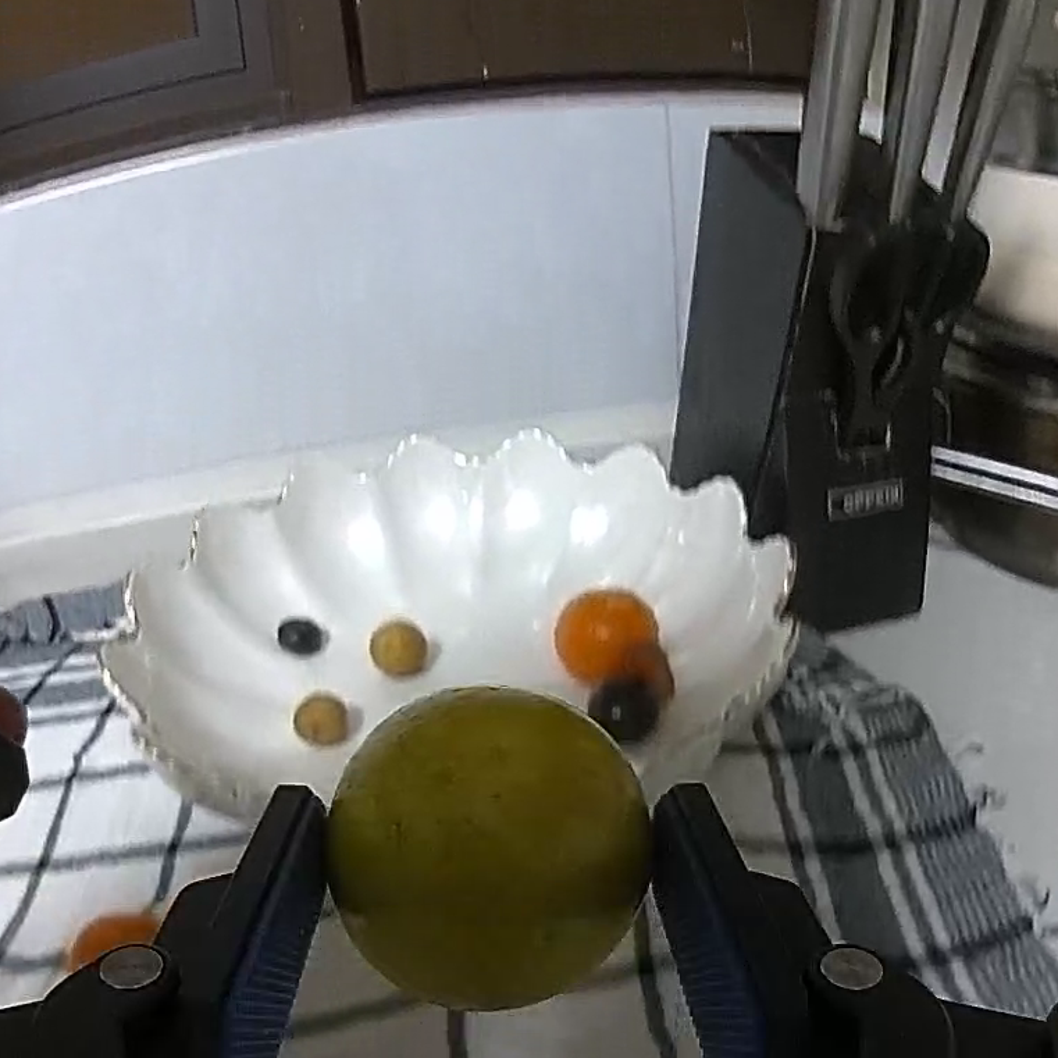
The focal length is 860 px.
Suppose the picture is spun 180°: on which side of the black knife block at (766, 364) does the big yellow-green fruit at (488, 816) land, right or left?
Right.
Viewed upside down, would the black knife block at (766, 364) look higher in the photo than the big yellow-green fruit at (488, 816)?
No.
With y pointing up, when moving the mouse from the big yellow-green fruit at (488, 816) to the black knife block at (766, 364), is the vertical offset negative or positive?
Positive.
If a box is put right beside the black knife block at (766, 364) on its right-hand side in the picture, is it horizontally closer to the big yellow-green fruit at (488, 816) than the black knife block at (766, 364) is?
No.
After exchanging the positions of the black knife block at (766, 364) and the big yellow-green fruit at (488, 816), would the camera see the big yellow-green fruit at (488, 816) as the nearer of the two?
No.
